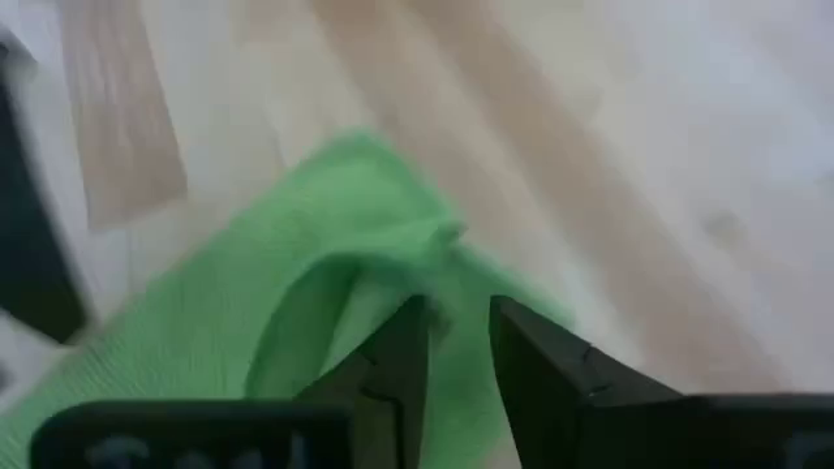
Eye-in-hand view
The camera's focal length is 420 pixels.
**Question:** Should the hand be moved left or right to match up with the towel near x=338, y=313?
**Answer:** Left

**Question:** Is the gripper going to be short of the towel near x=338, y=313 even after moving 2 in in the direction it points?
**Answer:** Nope

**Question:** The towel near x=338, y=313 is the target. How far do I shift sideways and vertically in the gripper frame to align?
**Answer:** 1.6 in left, then 1.0 in down

